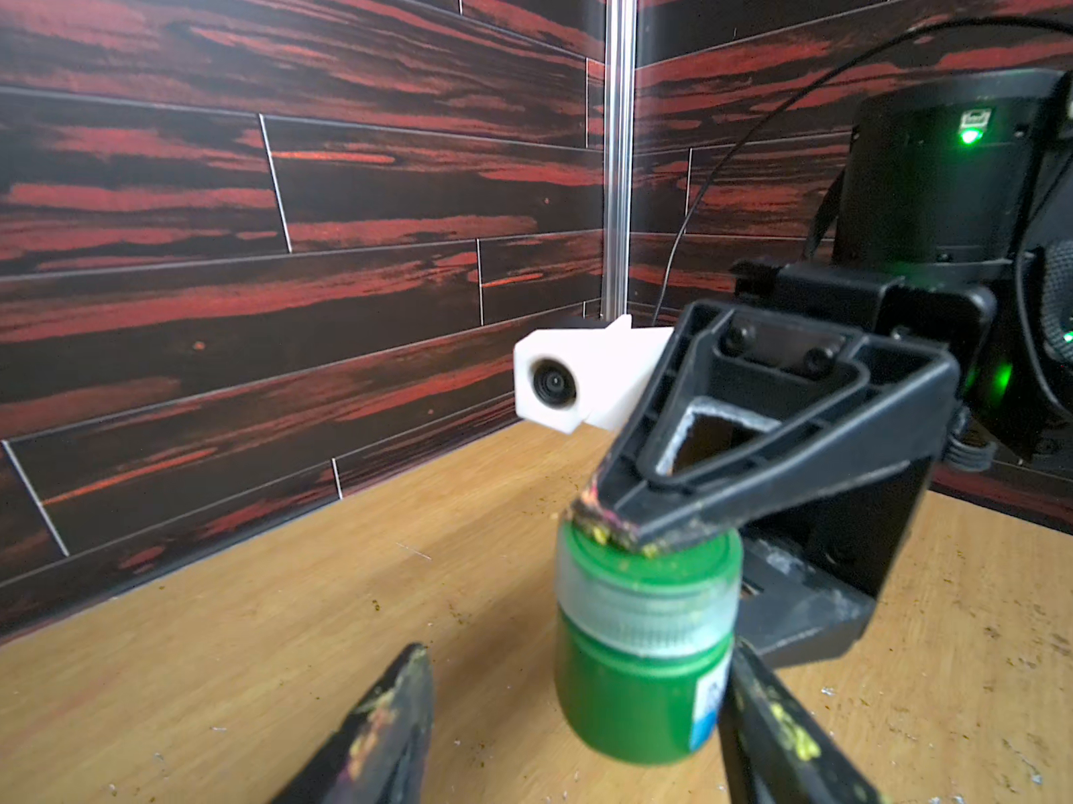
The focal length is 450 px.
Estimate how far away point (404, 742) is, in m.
0.084
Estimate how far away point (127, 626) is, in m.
0.371
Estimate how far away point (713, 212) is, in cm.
66.9
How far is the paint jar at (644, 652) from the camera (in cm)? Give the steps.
Physical size ≈ 3.8 cm
Edges: (639, 764), (649, 555)
Size in pixels = √((649 − 639)² + (764 − 555)²) = 209 px
Distance = focal length × physical size ÷ size in pixels = 450 × 3.8 ÷ 209 = 8.2 cm
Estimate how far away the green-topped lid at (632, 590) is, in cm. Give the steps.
Physical size ≈ 3.3 cm
Edges: (556, 586), (738, 597)
Size in pixels = √((738 − 556)² + (597 − 586)²) = 182 px
Distance = focal length × physical size ÷ size in pixels = 450 × 3.3 ÷ 182 = 8.2 cm
